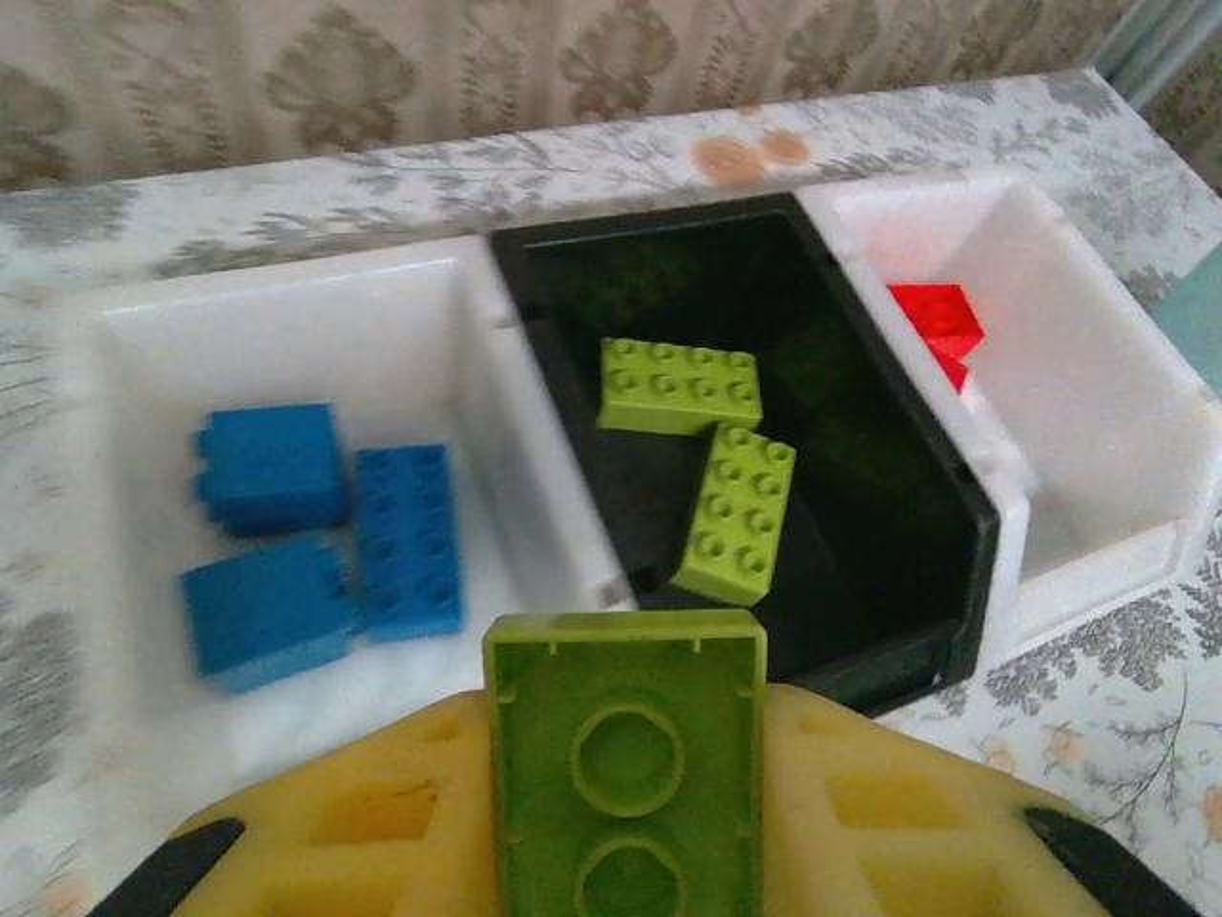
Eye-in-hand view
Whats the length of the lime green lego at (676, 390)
Approximately 6.2 cm.

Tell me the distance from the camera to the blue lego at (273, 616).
Estimated at 21.1 cm.

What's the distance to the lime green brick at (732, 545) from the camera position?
Its depth is about 26.6 cm.

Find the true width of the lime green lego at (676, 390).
About 3.6 cm across.

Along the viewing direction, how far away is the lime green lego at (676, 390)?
Roughly 28.9 cm.

